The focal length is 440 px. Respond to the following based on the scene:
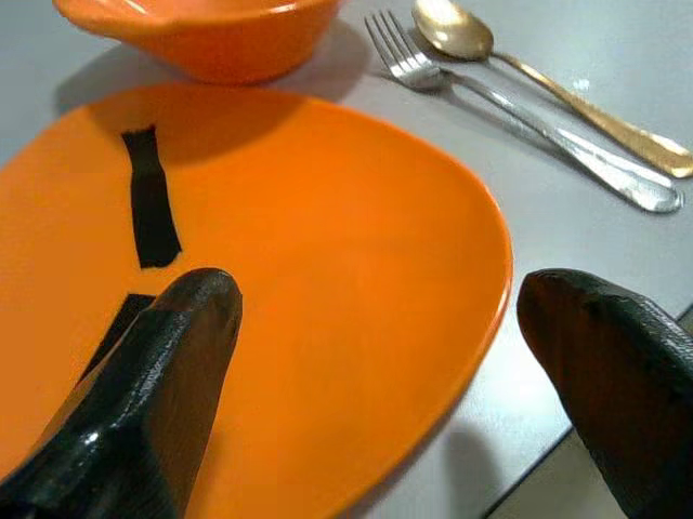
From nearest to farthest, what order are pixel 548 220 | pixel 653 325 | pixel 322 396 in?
pixel 653 325
pixel 322 396
pixel 548 220

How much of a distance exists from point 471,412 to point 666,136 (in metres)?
0.158

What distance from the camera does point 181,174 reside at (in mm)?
211

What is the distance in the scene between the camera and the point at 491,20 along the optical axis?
0.265 meters

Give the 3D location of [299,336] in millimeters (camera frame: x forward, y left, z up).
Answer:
(151, 16, -29)

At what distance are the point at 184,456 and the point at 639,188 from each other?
194 millimetres

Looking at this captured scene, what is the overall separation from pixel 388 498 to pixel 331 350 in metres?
0.047

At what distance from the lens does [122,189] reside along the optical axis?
0.206m

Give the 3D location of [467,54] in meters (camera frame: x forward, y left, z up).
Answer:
(0.240, -0.067, 0.110)

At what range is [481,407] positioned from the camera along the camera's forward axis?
134 mm

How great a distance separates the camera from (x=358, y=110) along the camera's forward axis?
0.229 m

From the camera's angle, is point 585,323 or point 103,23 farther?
point 103,23

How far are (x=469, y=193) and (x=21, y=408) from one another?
6.88 inches

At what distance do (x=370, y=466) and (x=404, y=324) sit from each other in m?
0.046

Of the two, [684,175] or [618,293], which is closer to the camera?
[618,293]

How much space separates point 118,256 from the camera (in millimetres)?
185

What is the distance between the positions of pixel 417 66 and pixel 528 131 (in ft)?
0.239

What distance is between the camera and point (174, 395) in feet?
0.214

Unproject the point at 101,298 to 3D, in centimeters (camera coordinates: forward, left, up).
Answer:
(17.3, 9.8, -1.9)

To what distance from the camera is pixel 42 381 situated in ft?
0.503

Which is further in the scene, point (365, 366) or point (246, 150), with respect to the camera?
point (246, 150)

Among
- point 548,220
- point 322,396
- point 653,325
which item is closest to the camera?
point 653,325

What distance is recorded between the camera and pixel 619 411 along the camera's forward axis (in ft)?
0.226
